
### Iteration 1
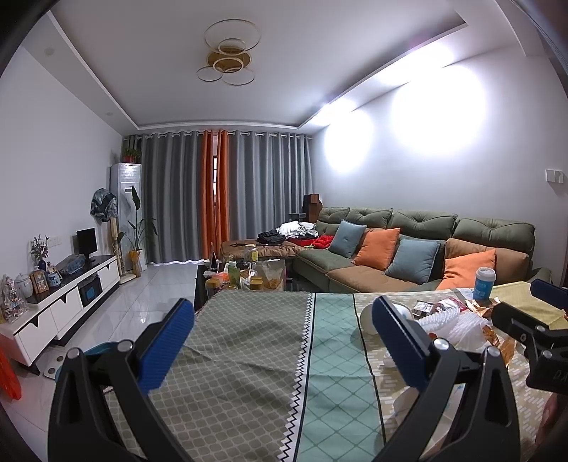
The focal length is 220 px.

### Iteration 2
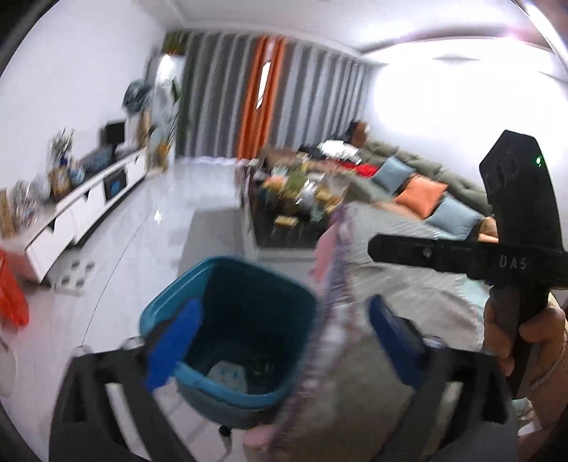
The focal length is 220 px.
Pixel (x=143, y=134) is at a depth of 214 centimeters.
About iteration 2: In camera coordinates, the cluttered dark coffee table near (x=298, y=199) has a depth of 110 centimeters.
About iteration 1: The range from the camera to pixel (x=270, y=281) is 119 centimeters.

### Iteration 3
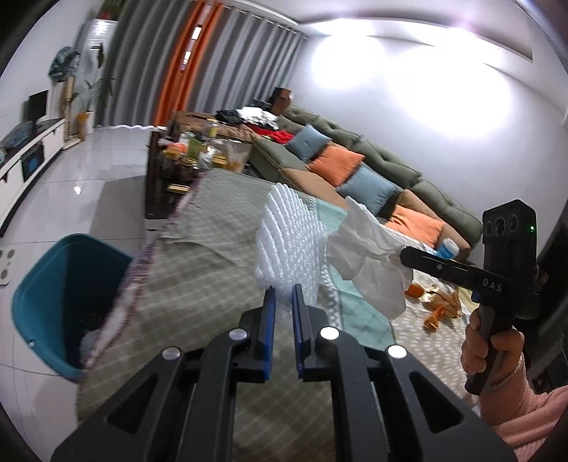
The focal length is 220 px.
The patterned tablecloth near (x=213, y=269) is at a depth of 21 centimeters.
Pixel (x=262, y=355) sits 7 centimeters from the camera.
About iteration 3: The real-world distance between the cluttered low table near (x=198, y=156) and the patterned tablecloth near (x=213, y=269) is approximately 97 centimeters.

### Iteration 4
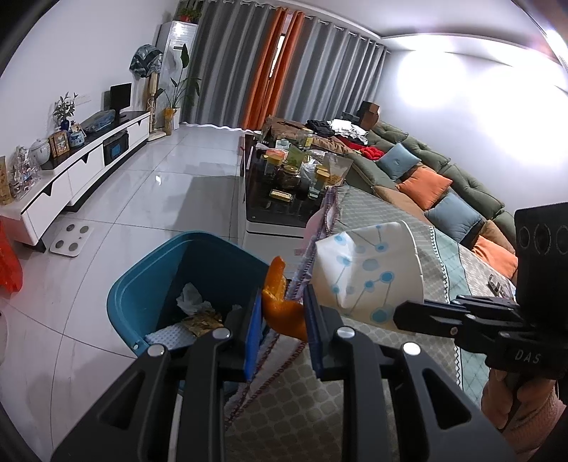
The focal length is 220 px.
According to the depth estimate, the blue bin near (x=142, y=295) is 24 centimeters from the camera.
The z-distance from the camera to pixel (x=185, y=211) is 135 centimeters.
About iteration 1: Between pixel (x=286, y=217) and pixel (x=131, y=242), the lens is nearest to pixel (x=131, y=242).
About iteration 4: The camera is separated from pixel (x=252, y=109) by 291 centimeters.
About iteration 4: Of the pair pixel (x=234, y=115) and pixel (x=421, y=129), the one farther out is pixel (x=234, y=115).
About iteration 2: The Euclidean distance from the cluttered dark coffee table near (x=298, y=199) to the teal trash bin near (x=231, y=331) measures 83 centimeters.
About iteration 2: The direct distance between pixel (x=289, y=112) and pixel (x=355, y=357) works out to 356 centimeters.
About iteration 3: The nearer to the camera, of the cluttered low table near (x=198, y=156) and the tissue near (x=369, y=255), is the tissue.
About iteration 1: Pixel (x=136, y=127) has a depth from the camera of 254 centimeters.
